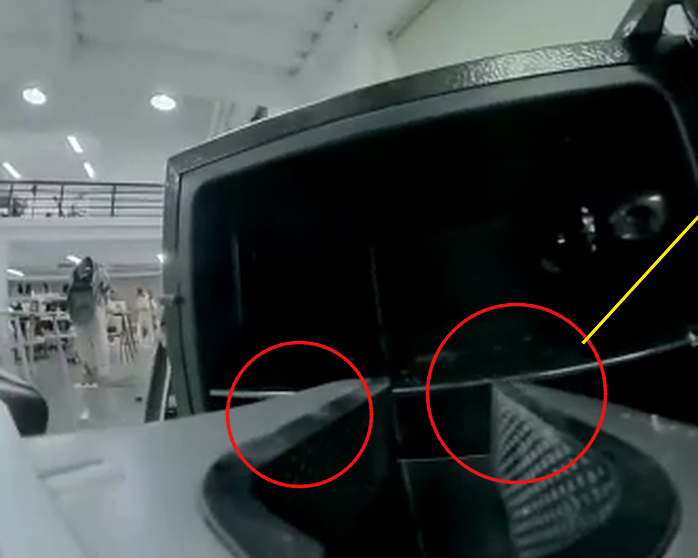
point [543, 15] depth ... 83 cm
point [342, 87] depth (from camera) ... 193 cm
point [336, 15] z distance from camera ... 179 cm
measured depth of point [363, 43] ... 168 cm
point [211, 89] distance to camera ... 225 cm
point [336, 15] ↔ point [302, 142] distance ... 235 cm
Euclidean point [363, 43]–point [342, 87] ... 34 cm
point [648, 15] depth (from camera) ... 9 cm
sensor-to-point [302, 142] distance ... 19 cm
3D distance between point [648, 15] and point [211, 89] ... 284 cm
